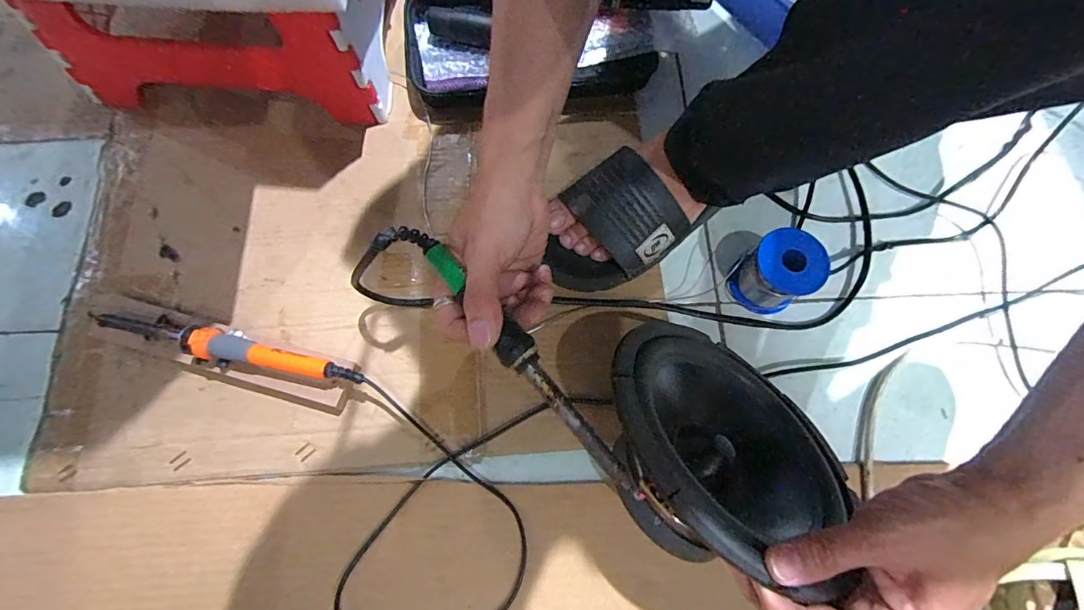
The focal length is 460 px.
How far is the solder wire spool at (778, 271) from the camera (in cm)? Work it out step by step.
Opposite edges: (815, 237), (744, 308)
True size parallel to the image plane ≈ 9.5 cm
Size in the image = sqrt((815 - 744)^2 + (308 - 237)^2) = 100 px
Depth = focal length * true size / size in the image = 460 * 9.5 / 100 = 43.7 cm
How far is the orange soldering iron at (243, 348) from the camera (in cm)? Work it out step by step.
Opposite edges: (95, 321), (365, 378)
True size parallel to the image plane ≈ 23.4 cm
Size in the image = sqrt((365 - 95)^2 + (378 - 321)^2) = 276 px
Depth = focal length * true size / size in the image = 460 * 23.4 / 276 = 39.0 cm
